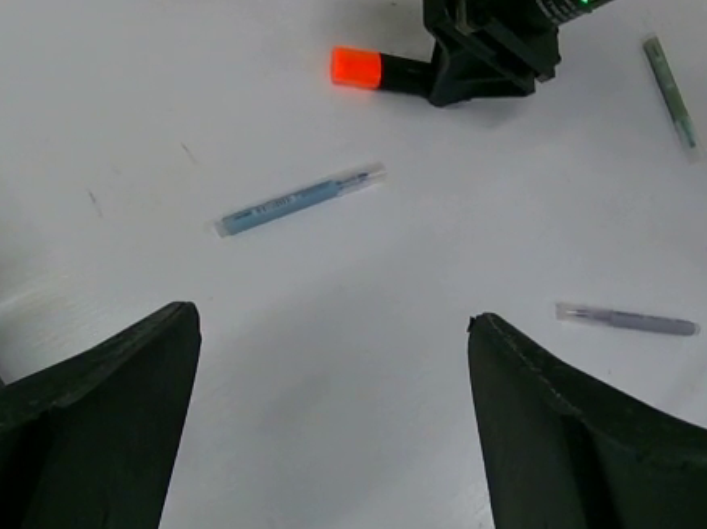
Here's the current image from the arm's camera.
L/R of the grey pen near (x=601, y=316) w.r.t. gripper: right
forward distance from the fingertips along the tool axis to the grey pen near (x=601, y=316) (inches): 6.7
